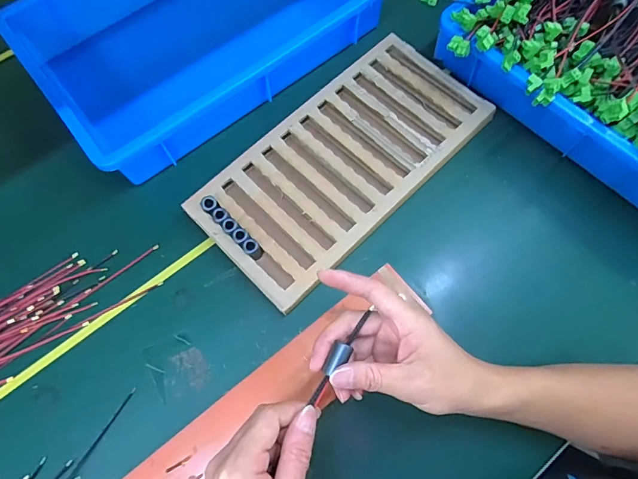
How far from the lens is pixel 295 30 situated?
0.568 meters

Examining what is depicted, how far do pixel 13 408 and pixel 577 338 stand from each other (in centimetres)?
58.8

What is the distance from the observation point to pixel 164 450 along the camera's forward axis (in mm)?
388

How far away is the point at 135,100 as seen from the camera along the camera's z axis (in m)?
0.551

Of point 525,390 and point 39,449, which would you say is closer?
point 525,390

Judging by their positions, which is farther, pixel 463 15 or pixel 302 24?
pixel 302 24

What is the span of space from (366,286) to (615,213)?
1.120ft

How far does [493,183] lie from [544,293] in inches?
5.38

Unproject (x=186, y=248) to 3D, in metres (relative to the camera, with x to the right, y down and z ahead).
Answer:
(-0.154, 0.010, 0.470)

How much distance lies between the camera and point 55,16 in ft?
1.756

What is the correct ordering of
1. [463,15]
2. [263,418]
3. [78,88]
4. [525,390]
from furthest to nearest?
[78,88] → [463,15] → [525,390] → [263,418]

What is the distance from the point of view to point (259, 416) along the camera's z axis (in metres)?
0.298

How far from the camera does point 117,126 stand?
52.8 cm

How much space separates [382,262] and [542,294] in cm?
17.7

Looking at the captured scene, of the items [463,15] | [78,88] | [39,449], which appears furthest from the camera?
[78,88]

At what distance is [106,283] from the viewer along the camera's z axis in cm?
45.9

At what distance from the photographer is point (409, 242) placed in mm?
458

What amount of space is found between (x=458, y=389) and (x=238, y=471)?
17.2 cm

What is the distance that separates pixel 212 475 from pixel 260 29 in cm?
56.3

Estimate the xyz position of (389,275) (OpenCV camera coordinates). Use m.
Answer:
(0.078, 0.039, 0.442)

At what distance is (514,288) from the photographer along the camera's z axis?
0.444m

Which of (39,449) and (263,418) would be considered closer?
(263,418)

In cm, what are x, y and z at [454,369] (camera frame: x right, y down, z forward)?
(10.6, 10.1, 31.3)
